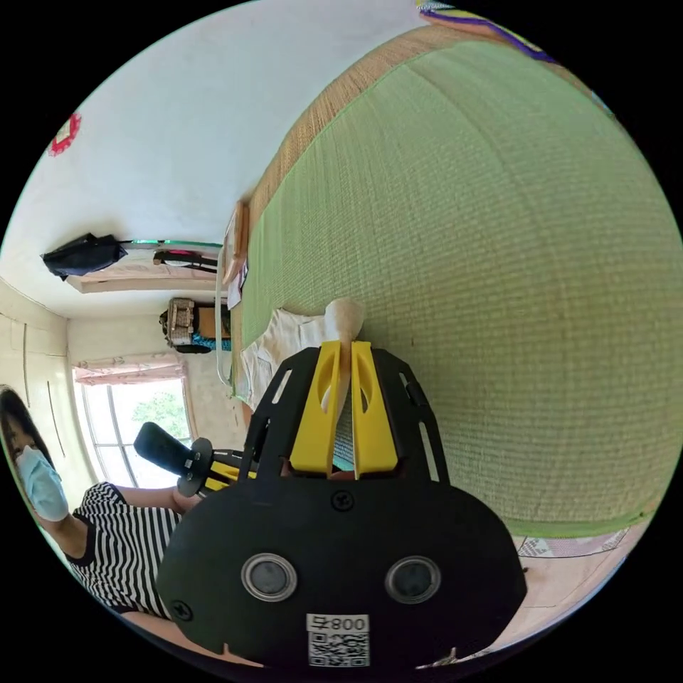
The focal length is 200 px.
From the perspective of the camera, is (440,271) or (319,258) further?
(319,258)

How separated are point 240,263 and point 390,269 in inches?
33.60

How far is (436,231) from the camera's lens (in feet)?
0.559

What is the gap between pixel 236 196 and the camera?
0.726 m

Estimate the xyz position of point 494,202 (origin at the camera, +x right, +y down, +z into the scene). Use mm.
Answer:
(139, -130, 117)

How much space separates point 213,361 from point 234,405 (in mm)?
776

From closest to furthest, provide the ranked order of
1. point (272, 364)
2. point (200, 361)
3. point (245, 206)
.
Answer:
point (272, 364) < point (245, 206) < point (200, 361)

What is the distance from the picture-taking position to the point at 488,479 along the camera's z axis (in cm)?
13.2

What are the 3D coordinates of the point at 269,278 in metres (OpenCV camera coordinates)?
(-0.212, -0.202, 0.549)

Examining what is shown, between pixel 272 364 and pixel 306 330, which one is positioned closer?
pixel 306 330

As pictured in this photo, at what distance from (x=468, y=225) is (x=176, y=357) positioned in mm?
3215

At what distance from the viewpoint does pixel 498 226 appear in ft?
0.398

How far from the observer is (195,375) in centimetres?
242.2

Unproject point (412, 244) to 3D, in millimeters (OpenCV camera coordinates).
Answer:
(79, -113, 195)

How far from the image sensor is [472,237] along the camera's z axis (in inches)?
5.63

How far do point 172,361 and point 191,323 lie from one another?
845 millimetres

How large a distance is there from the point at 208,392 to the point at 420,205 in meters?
3.269

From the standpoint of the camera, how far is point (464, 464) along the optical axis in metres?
0.154

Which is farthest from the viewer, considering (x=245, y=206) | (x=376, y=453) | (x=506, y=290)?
(x=245, y=206)

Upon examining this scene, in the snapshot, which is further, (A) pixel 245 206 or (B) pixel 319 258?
(A) pixel 245 206

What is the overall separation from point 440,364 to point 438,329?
0.035 meters

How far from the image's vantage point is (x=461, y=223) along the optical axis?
0.148m

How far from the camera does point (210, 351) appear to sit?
257.7cm
